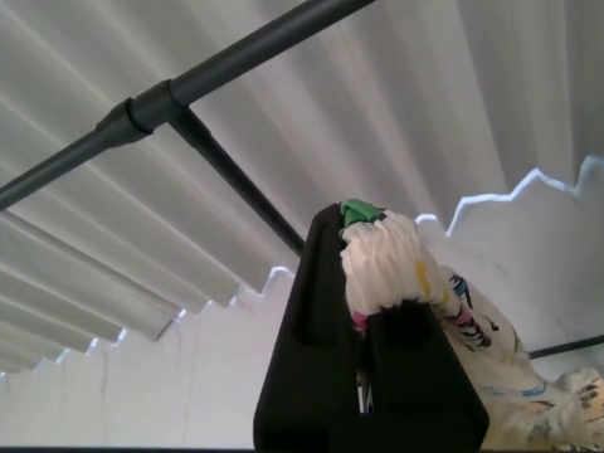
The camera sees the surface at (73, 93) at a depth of 3.4 feet.
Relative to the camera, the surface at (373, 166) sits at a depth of 4.2 feet.
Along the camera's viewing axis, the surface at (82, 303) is 5.3 feet out.
